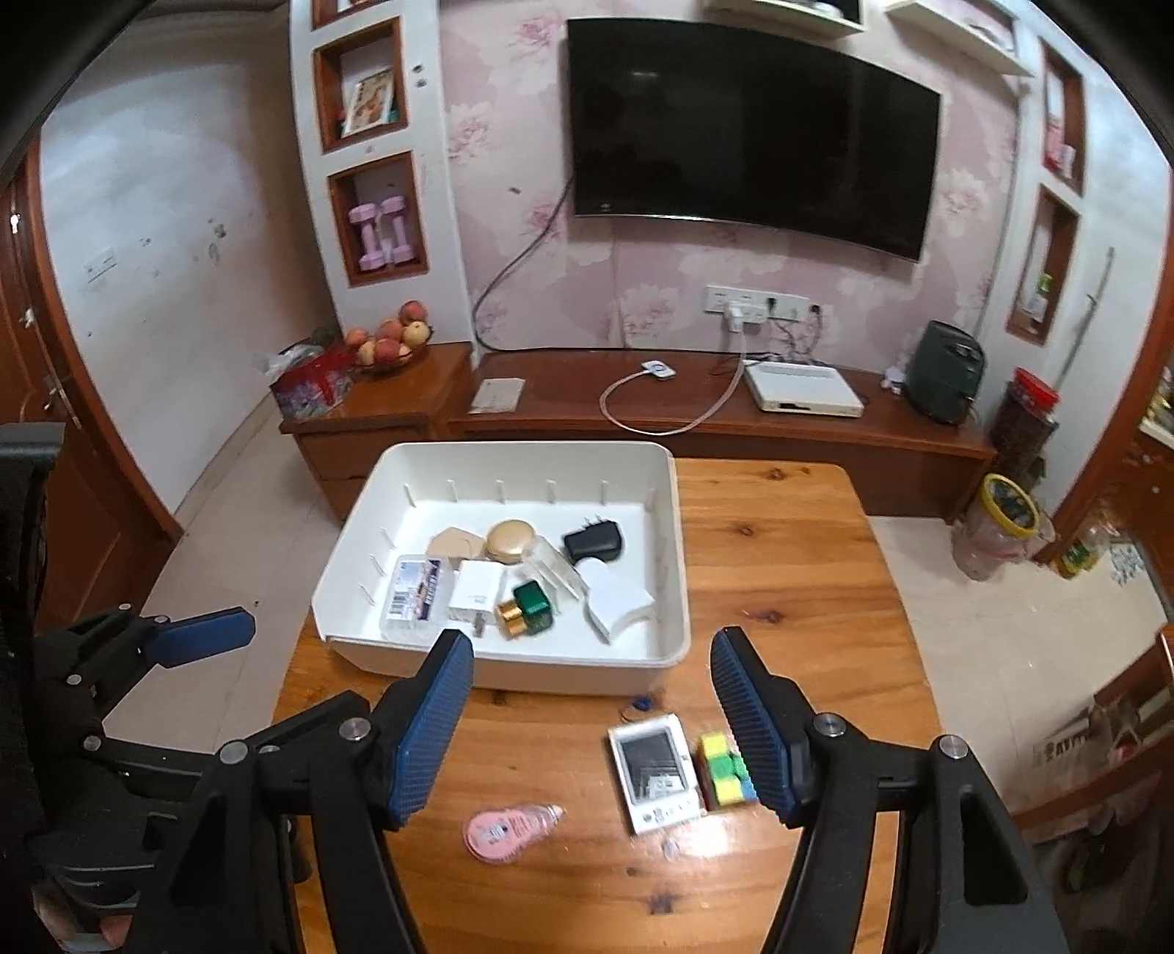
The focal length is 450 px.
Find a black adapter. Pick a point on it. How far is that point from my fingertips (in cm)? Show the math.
Where the fingertips would meet: pixel (597, 643), depth ≈ 12.9 cm
Black adapter: pixel (593, 543), depth ≈ 44.6 cm
Ahead = object depth - fingertip depth = 44.6 - 12.9 = 31.7 cm
Right of the fingertips ≈ -0.1 cm
Down from the fingertips ≈ -1.2 cm
Straight-line distance = √(ahead² + right² + down²) = √(31.7² + (-0.1)² + (-1.2)²) = 31.7 cm
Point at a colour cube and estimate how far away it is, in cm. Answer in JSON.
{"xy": [723, 770], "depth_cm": 26.6}
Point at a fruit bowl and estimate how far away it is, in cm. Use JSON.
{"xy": [388, 344], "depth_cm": 104.3}
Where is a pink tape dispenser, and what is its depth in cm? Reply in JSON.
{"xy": [507, 825], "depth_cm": 27.2}
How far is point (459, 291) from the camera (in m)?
1.150
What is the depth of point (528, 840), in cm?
26.6
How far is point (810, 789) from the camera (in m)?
0.063
